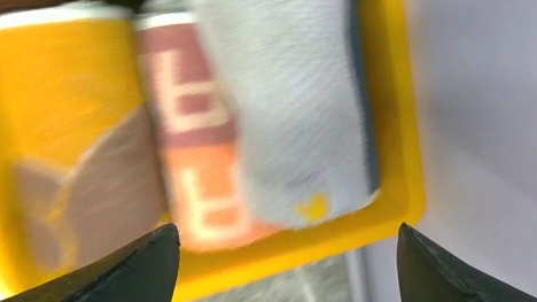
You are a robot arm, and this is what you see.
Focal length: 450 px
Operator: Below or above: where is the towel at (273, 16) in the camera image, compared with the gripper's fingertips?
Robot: In the camera image, the towel at (273, 16) is above the gripper's fingertips.
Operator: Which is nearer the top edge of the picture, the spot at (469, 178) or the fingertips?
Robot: The spot at (469, 178) is closer to the top edge than the fingertips.
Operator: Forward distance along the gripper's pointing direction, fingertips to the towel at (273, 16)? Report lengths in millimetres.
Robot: About 94 millimetres, forward only.
